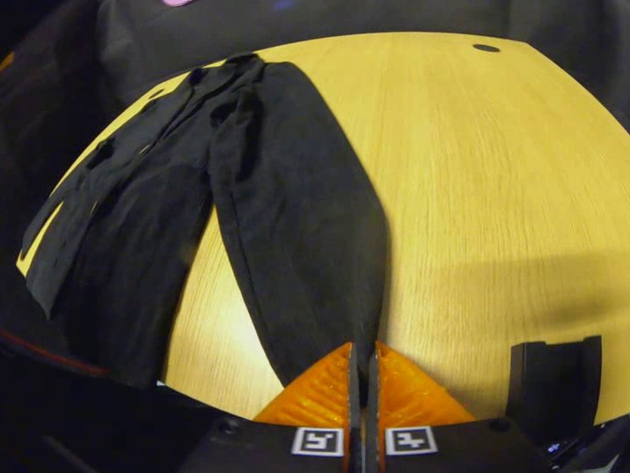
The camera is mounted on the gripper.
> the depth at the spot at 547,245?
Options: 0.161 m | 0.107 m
0.161 m
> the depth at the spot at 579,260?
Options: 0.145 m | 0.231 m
0.145 m
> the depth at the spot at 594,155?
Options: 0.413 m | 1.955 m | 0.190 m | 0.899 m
0.190 m
